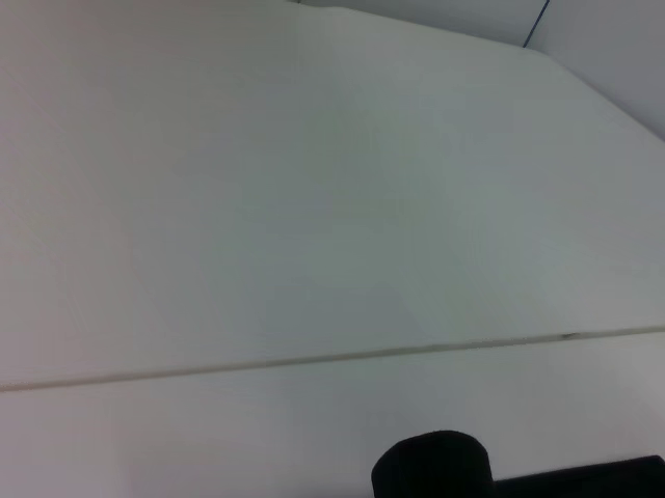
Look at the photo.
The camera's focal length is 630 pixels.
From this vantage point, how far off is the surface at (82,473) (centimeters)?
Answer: 23.2
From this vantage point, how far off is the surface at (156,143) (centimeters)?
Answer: 41.9
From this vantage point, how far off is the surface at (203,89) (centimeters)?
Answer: 50.2
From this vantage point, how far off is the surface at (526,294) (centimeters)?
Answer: 42.5
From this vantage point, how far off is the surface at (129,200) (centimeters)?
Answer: 36.3
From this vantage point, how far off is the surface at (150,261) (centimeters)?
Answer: 32.9
